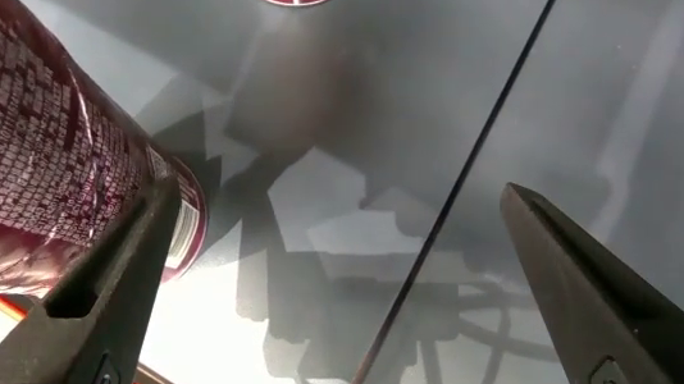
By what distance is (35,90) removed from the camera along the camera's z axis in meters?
0.075

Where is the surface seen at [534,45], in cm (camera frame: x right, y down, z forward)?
(10.1, -7.8, 23.1)

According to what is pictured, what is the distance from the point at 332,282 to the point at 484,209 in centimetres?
8.0

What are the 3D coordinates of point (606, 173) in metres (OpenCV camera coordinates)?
(0.128, -0.009, 0.213)

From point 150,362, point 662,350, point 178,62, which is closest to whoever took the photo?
point 662,350

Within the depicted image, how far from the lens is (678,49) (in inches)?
9.20

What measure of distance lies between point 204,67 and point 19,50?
0.146 m

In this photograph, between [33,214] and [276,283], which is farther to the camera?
[276,283]

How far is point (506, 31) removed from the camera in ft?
0.761

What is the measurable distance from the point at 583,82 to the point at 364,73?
0.372 feet

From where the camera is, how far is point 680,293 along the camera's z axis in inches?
7.80

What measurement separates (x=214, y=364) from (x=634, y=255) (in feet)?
0.646

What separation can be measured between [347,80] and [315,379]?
0.475 feet

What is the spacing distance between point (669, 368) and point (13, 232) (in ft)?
0.399

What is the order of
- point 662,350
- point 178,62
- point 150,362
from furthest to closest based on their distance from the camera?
point 178,62 > point 150,362 > point 662,350

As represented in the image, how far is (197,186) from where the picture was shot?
18.9 cm

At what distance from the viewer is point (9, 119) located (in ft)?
0.228

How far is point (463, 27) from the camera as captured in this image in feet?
0.758

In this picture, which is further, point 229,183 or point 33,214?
point 229,183

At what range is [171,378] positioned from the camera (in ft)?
0.563

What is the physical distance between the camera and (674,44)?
9.24 inches

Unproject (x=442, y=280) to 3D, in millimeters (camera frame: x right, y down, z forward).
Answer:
(45, 40, 192)
